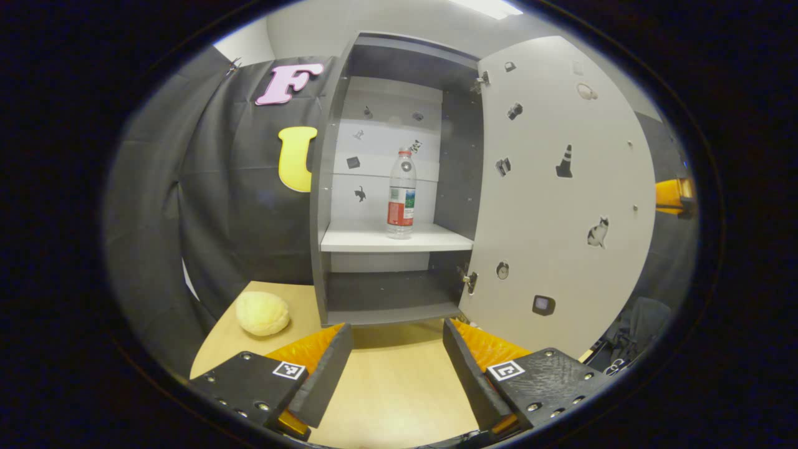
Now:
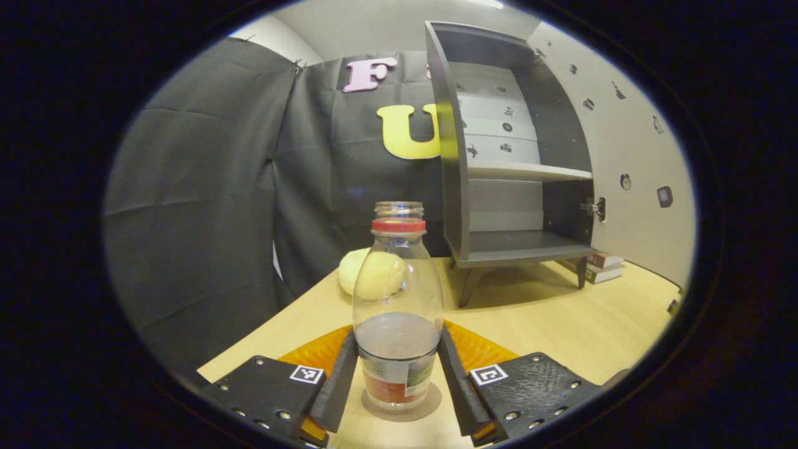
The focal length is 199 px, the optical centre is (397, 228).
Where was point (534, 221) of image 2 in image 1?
[419, 262]
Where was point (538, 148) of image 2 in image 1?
[436, 192]
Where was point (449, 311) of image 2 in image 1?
hidden
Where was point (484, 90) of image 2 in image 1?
[395, 118]
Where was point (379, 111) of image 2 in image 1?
[281, 132]
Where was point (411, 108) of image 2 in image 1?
[314, 131]
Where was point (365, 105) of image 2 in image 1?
[270, 123]
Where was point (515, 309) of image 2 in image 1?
[379, 354]
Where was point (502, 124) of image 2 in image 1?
[402, 162]
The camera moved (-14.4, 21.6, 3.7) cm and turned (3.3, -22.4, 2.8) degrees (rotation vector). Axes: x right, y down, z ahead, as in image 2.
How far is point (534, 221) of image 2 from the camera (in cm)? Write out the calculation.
In image 1: (419, 262)
Lens distortion: too large to triangulate
Estimated depth ≈ 62.6 cm
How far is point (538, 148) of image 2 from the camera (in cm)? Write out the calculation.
In image 1: (436, 192)
Lens distortion: too large to triangulate
Estimated depth ≈ 56.5 cm
